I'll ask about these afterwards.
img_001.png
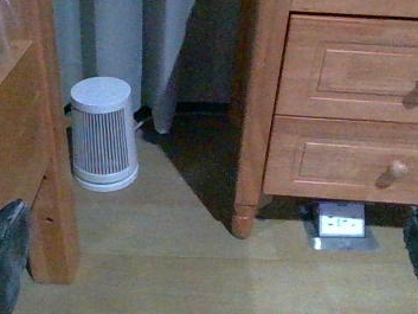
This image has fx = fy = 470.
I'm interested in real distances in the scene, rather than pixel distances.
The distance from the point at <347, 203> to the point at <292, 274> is 175 mm.
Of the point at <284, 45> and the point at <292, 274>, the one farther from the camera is the point at <292, 274>.
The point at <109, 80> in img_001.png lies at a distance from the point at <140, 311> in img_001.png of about 417 mm.
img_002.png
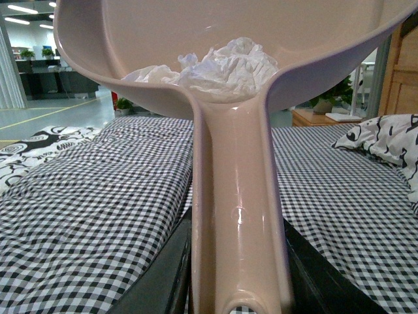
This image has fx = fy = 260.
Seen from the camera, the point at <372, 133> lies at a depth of 1166 mm.
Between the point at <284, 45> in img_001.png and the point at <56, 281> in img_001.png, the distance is 483 mm.
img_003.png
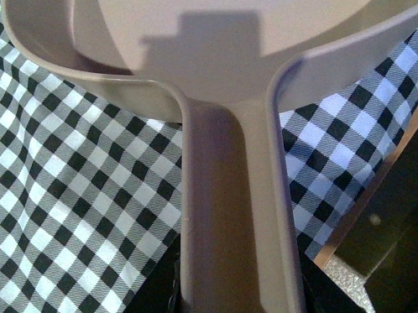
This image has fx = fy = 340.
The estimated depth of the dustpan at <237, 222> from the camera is 94 mm.
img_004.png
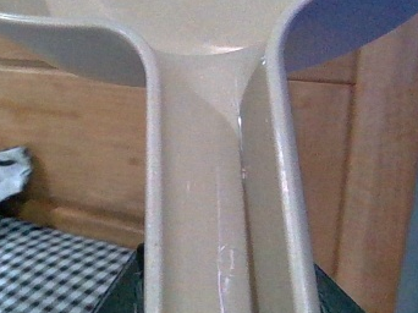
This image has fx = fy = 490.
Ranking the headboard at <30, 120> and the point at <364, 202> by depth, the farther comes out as the headboard at <30, 120>.
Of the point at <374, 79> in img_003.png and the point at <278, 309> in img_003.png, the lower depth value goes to the point at <278, 309> in img_003.png.
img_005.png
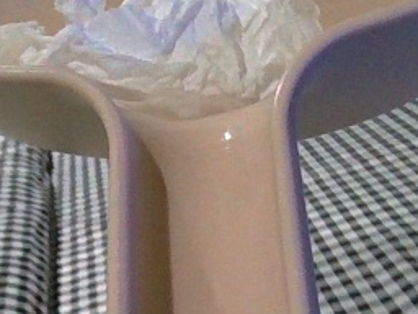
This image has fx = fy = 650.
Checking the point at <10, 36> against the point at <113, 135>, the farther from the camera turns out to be the point at <10, 36>.
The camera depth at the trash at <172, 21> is 158 mm.
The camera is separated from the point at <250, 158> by 108 mm.
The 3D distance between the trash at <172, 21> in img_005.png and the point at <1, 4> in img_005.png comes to 79 mm.
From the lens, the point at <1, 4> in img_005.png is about 210 mm away.
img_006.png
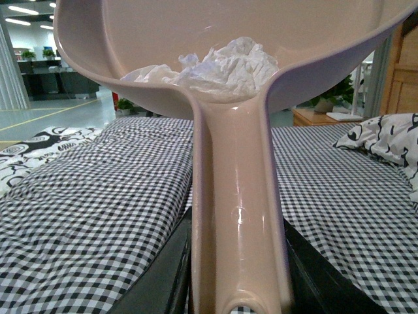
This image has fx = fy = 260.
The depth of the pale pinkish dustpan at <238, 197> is 91 mm.
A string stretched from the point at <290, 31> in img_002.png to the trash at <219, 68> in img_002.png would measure 78 mm.
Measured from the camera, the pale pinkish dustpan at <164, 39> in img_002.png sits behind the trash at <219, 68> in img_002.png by 68 mm.
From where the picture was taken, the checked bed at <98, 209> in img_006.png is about 597 mm away.
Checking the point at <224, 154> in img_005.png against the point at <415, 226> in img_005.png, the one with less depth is the point at <224, 154> in img_005.png.
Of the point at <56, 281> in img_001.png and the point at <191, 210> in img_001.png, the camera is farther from the point at <191, 210> in img_001.png.
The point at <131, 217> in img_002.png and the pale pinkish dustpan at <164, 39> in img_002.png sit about 447 mm from each other.
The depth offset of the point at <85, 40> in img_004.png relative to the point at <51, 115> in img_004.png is -578 mm.
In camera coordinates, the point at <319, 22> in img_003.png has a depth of 177 mm.
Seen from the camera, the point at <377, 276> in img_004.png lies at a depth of 571 mm.
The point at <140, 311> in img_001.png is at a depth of 711 mm.
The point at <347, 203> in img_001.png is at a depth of 865 mm.
